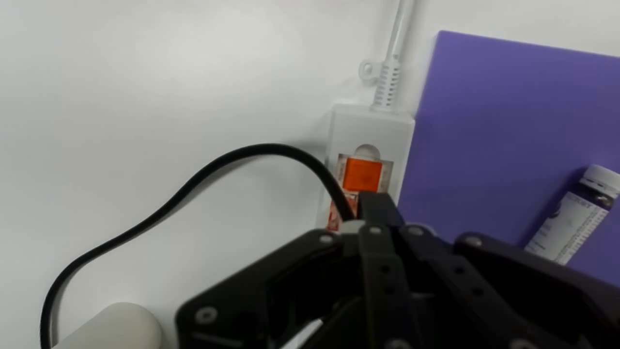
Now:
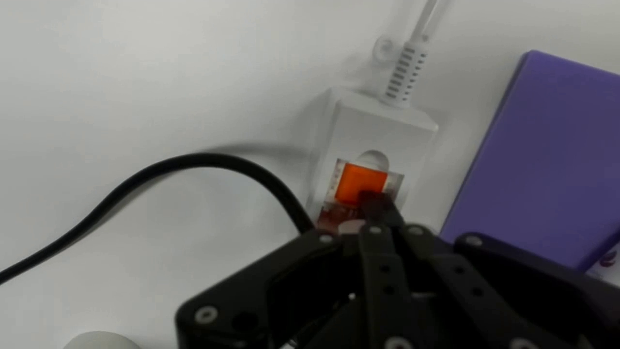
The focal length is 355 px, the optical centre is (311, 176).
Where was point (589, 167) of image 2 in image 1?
[519, 124]
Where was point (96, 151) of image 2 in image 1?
[115, 142]
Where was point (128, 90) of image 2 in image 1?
[136, 93]
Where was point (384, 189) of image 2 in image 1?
moved
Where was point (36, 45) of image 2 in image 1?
[74, 66]
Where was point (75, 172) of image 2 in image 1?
[101, 160]
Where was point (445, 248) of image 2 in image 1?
on the gripper
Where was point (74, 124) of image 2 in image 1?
[99, 122]
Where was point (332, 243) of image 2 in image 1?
on the gripper
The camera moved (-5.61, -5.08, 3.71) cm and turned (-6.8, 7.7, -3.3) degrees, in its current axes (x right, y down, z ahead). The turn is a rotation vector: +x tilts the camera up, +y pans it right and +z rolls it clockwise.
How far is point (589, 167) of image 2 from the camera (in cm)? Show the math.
Match in image 1: (519, 124)
Lens distortion: small
Corrected for the turn = (519, 124) rotated by (6.8, -7.7, 3.3) degrees = (467, 95)
Disparity in x = 467 − 589 = -122 px
Pixels from centre = 467 − 311 = 156 px
Depth = (focal length × move right − pixels from centre × move ahead) / disparity = (355 × (-5.61) − 156 × 3.71) / (-122) = (-1991.55 − 578.76) / (-122) = -2570.31 / (-122) = 21.1 cm
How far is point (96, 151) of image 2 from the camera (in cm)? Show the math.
Match in image 1: (115, 142)
Lens distortion: small
Corrected for the turn = (115, 142) rotated by (6.8, -7.7, 3.3) degrees = (46, 79)
Disparity in y = 79 − 151 = -72 px
Pixels from centre = 79 − 176 = -97 px
Depth = (focal length × move down − pixels from centre × move ahead) / disparity = (355 × (-5.08) − (-97) × 3.71) / (-72) = (-1803.4 − (-359.87)) / (-72) = -1443.53 / (-72) = 20.0 cm
